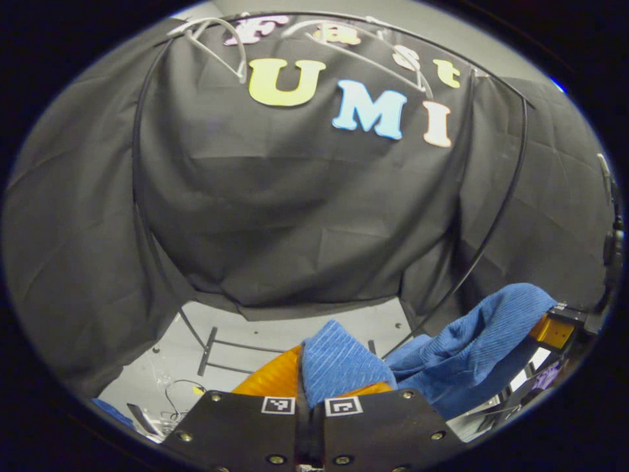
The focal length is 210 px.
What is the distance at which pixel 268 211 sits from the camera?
88.1 cm

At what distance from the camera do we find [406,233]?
1.060 m

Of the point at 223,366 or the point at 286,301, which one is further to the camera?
the point at 286,301

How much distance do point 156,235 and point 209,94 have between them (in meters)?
0.799

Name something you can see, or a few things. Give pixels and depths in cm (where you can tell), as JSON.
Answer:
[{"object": "grey floor", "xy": [259, 321], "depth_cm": 110.3}, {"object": "blue ribbed garment", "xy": [344, 367]}]

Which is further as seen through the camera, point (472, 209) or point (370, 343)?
point (370, 343)

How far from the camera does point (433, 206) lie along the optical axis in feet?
3.313

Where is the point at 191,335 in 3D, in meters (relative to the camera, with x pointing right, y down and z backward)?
(-0.699, 0.641, -0.911)

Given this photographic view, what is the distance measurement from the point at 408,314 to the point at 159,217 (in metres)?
1.609

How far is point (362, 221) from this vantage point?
977 millimetres

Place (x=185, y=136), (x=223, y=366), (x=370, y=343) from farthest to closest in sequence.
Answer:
(x=370, y=343), (x=223, y=366), (x=185, y=136)

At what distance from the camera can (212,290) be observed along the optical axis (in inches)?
44.18

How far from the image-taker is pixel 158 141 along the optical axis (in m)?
0.612

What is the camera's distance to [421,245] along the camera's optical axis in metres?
1.100

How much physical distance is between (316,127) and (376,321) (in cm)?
126.4

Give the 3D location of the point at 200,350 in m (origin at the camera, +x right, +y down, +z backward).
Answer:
(-0.614, 0.703, -0.846)

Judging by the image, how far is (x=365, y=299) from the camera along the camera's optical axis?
4.214 ft

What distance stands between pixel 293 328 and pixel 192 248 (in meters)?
0.749
